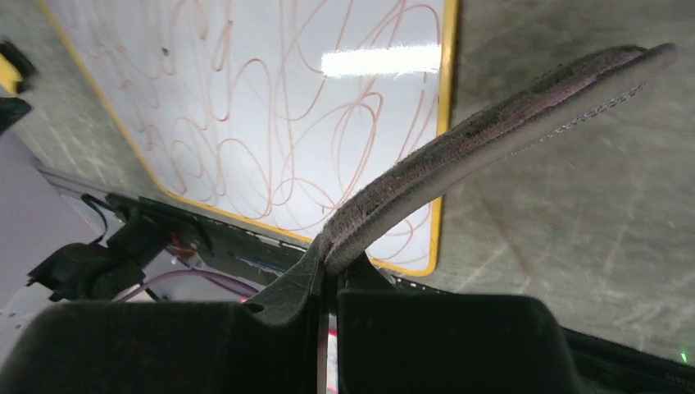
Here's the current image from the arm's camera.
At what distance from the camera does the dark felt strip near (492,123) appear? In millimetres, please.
Estimated at 95 millimetres.

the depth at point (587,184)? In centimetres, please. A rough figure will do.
About 20 centimetres from the camera.

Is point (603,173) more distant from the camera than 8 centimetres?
yes

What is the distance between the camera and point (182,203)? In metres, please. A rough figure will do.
0.46 metres.

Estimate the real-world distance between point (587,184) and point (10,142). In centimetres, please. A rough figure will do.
Best guess: 79 centimetres.

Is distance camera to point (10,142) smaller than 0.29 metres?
no

